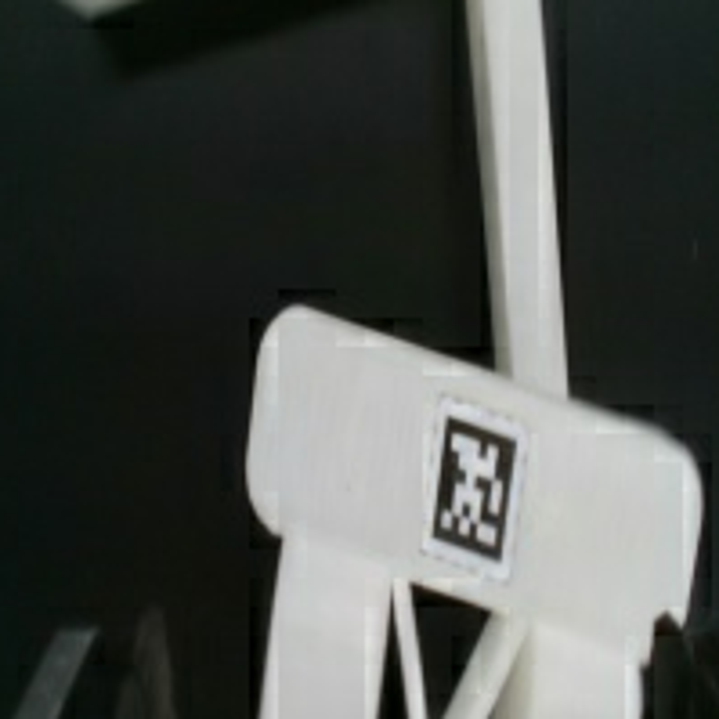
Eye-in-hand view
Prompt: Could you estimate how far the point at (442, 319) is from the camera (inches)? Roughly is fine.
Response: approx. 10 in

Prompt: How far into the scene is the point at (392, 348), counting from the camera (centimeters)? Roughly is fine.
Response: approx. 15 cm

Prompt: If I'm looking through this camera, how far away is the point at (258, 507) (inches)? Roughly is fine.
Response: approx. 6 in

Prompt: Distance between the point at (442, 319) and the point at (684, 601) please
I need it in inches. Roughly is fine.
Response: approx. 4 in

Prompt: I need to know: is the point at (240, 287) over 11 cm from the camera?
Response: yes

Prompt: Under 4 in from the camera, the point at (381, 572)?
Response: no

